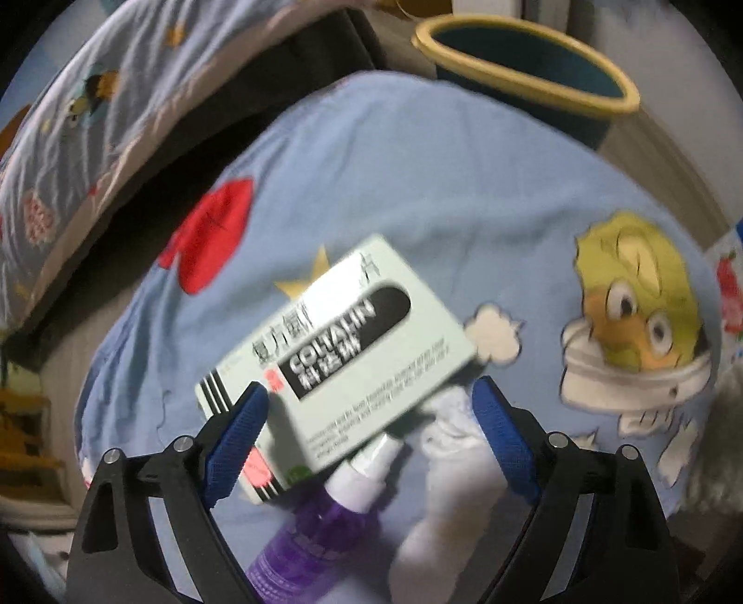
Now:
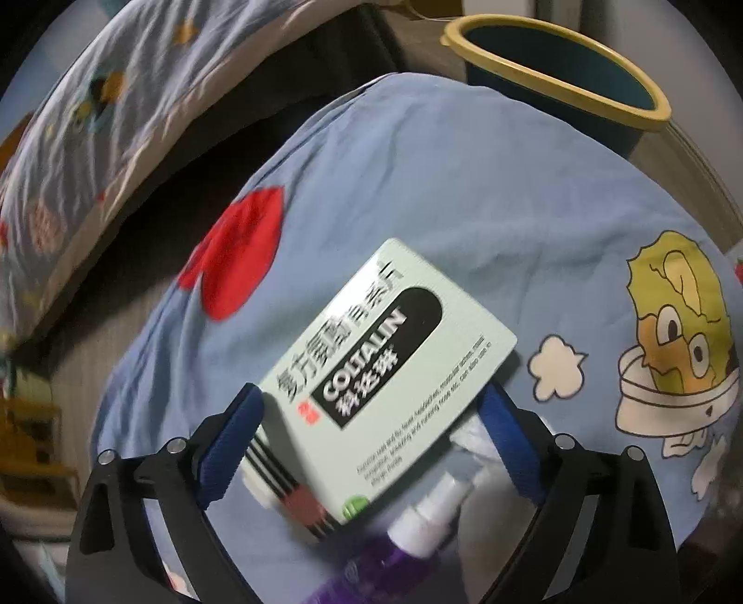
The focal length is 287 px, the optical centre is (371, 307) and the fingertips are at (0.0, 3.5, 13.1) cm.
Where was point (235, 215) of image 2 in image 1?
[210, 203]
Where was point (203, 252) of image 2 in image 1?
[181, 236]
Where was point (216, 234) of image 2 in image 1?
[192, 220]
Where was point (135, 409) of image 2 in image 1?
[117, 377]
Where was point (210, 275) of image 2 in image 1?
[186, 255]
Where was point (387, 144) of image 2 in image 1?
[346, 138]
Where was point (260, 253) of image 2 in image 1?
[230, 235]
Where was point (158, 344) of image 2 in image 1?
[139, 317]
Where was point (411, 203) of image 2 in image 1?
[362, 189]
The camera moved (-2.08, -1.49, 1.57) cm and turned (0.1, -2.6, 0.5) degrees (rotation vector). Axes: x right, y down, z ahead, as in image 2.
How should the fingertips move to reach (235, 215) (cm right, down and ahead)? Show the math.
In image 1: (210, 203)
Lens distortion: too large to triangulate
Estimated depth ≈ 16.2 cm
Right of the camera ≈ -8.7 cm
Down from the camera ≈ -5.9 cm
From the fingertips = (right, down, depth) - fingertips = (-8.7, -5.9, 16.2) - (0.0, 3.5, 13.1) = (-8.7, -9.4, 3.1) cm
Would closing now pinch that exact spot? no
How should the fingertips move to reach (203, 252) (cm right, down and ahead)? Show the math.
In image 1: (181, 236)
Lens distortion: too large to triangulate
Estimated depth ≈ 15.8 cm
Right of the camera ≈ -10.7 cm
Down from the camera ≈ -3.5 cm
From the fingertips = (right, down, depth) - fingertips = (-10.7, -3.5, 15.8) - (0.0, 3.5, 13.1) = (-10.7, -7.0, 2.7) cm
Would closing now pinch that exact spot? no
